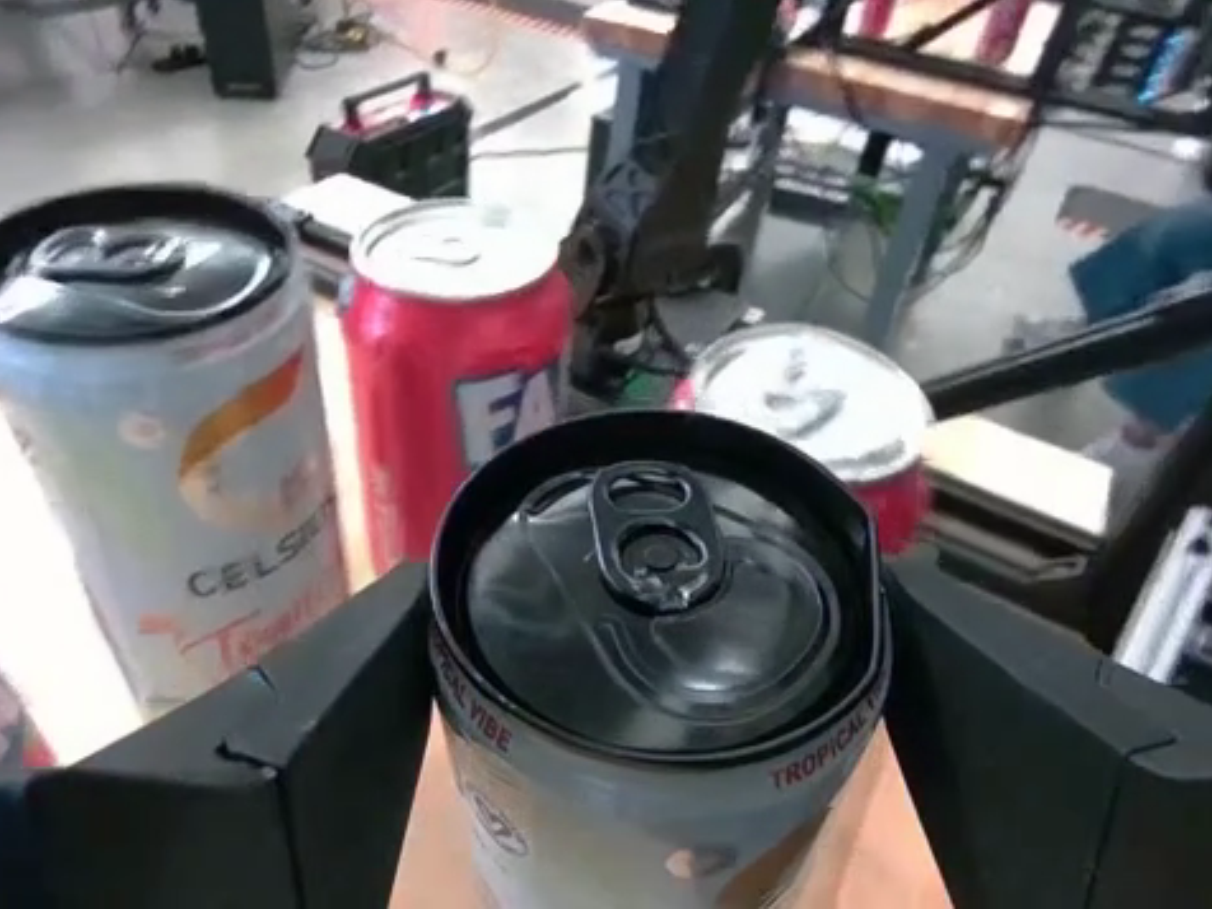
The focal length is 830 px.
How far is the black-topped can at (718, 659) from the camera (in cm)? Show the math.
Real span ≈ 4.9 cm
Opposite edges: (431, 659), (892, 659)
Span in pixels = 892 - 431 = 461 px
Depth = focal length * real span / span in pixels = 830 * 4.9 / 461 = 8.8 cm
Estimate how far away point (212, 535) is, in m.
0.151
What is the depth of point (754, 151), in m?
2.407
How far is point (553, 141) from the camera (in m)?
3.197
